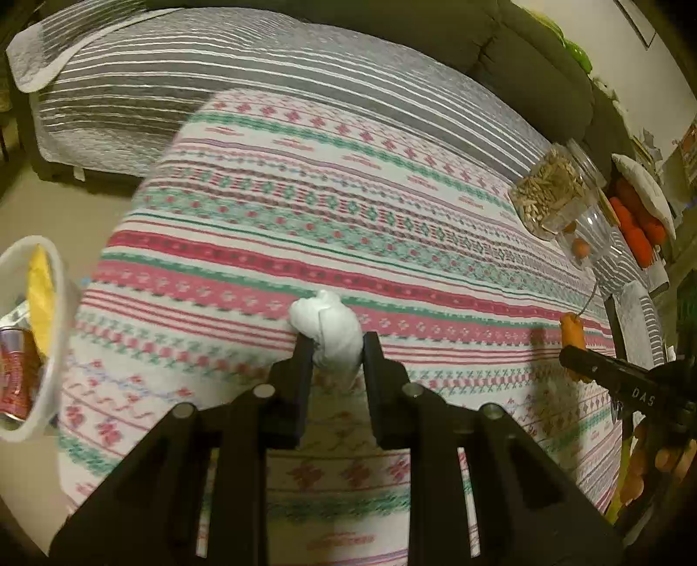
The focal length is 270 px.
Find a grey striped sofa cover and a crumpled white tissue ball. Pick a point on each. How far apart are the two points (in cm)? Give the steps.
Grey striped sofa cover: at (262, 79), depth ≈ 27.4 cm
Crumpled white tissue ball: at (328, 331), depth ≈ 10.8 cm
Difference in the image plane ≈ 29.7 cm
Depth difference = 27.4 - 10.8 = 16.6 cm
Distance = √(difference in the image plane² + depth difference²) = √(29.7² + 16.6²) = 34.0 cm
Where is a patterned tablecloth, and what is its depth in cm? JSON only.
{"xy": [349, 227], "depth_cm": 20.5}
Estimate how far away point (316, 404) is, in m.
0.136
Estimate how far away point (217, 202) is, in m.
0.178
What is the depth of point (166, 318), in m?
0.130
